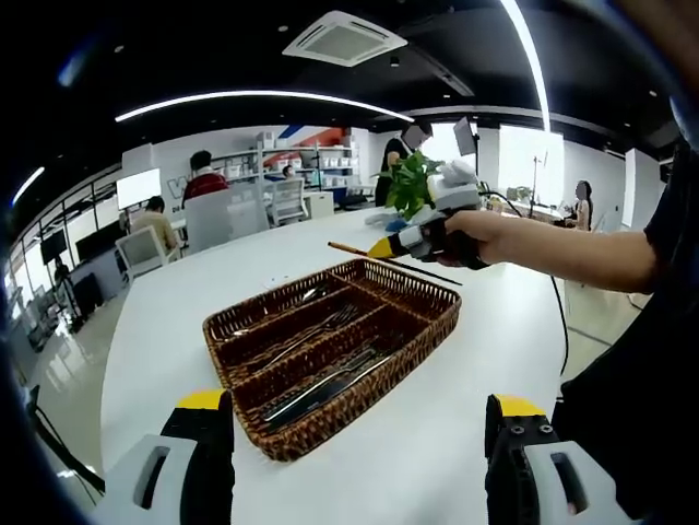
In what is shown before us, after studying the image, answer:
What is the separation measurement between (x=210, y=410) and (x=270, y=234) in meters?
1.00

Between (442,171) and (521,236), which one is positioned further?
(442,171)

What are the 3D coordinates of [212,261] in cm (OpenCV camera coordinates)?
(-53.4, -6.6, 70.3)

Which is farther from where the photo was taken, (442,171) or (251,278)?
(251,278)

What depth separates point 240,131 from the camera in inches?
133.46

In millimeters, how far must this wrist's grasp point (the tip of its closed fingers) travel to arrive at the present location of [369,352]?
198

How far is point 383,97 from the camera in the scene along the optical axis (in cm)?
351.5

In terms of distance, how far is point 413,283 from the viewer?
0.42 meters

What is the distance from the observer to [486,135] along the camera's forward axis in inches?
133.85

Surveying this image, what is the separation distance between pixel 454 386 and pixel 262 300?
33.1cm

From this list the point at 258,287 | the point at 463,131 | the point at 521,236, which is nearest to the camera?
the point at 521,236

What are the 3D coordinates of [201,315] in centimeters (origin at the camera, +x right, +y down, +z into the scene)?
(-34.5, 7.6, 40.8)

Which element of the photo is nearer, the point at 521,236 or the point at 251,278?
the point at 521,236

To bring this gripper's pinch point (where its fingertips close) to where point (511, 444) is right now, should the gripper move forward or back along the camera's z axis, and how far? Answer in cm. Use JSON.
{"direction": "back", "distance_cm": 7.3}

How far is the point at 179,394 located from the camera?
22.2 cm

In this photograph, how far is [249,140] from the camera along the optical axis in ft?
11.71

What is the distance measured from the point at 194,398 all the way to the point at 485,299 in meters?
0.49

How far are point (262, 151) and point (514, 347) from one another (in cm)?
462.3

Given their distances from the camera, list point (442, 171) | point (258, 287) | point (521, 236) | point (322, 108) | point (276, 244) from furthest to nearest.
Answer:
point (322, 108) > point (276, 244) > point (258, 287) > point (442, 171) > point (521, 236)

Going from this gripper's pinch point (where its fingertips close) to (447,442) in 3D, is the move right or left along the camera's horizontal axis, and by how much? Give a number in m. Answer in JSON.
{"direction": "right", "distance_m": 0.089}

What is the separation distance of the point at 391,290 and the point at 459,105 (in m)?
4.79

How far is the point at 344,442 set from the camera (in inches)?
7.36

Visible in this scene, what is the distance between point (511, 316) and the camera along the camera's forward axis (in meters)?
0.37

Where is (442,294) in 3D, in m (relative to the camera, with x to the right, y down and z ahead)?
(0.140, 0.025, 0.379)

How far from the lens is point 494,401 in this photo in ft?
0.28

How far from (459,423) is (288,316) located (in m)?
0.28

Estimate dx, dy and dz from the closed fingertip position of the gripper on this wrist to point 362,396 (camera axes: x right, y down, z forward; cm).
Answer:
(0.3, 7.0, 9.4)
